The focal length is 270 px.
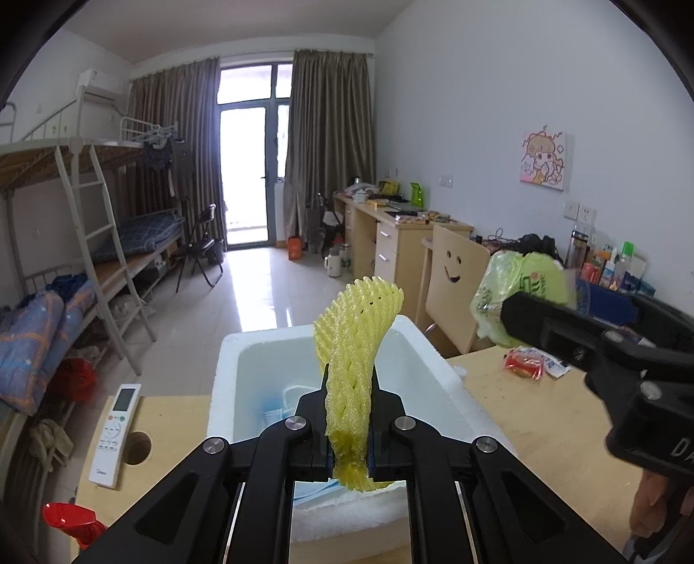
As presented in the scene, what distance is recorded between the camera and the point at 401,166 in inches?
96.94

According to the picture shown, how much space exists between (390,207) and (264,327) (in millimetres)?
1351

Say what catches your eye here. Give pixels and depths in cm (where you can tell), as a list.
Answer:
- open white foam box (226, 369): 18.0 cm
- smiley-backed chair (456, 278): 92.6 cm
- white remote (115, 434)
- yellow foam net sleeve (360, 321)

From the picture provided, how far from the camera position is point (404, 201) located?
2370mm

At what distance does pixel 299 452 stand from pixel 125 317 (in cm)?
209.6

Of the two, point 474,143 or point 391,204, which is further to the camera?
point 391,204

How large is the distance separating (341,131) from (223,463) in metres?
3.548

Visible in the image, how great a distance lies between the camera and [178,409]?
1.020ft

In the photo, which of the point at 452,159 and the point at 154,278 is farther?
the point at 154,278

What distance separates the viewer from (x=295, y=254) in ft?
9.841

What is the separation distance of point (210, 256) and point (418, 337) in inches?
118.28

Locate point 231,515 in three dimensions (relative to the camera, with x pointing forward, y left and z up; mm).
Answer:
(53, 34, -62)

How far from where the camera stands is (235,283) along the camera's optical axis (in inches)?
95.33

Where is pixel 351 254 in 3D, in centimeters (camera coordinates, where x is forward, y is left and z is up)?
(254.9, -2.2, 45.9)

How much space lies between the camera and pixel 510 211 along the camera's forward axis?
1.238 m

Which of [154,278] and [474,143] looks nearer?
[474,143]

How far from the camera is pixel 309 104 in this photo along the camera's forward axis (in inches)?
102.48

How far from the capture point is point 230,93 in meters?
2.399
